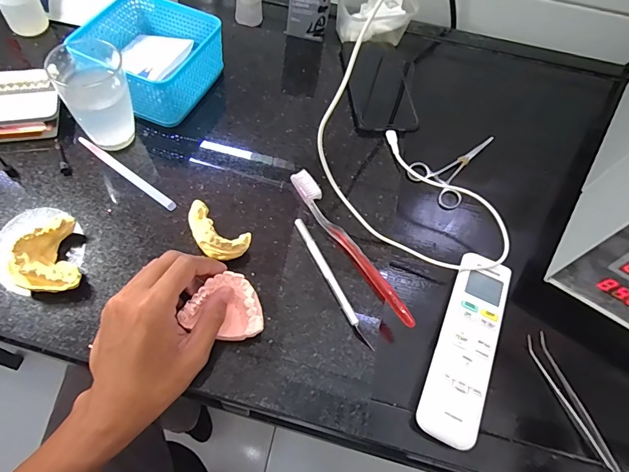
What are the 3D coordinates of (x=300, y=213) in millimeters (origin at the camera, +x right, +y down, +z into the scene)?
(-15, -23, 401)

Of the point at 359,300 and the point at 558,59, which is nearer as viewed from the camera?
the point at 359,300

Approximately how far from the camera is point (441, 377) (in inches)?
13.50

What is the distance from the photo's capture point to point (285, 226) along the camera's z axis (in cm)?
39.2

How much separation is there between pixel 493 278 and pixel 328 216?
17.1cm

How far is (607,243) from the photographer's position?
34.4 cm

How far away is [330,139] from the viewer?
0.458 meters

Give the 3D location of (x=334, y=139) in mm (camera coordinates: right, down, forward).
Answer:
(22, -113, 461)

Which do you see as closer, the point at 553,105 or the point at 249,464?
the point at 553,105

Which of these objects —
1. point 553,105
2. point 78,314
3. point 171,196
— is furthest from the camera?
point 553,105

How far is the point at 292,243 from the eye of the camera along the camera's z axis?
38.5 centimetres

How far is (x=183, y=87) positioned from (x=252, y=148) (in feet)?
0.329

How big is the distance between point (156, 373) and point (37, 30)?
49.6 cm

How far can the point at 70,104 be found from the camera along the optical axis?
357mm

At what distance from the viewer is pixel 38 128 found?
39.3cm

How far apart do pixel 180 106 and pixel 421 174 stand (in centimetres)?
28.9

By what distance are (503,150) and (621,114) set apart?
0.485ft

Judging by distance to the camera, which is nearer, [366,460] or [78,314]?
[78,314]

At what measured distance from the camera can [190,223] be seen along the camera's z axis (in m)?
0.360

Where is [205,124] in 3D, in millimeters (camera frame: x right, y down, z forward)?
(-143, -145, 496)

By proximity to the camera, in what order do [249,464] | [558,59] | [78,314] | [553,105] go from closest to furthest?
1. [78,314]
2. [553,105]
3. [558,59]
4. [249,464]

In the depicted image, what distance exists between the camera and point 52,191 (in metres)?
0.376

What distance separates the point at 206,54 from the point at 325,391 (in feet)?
1.234
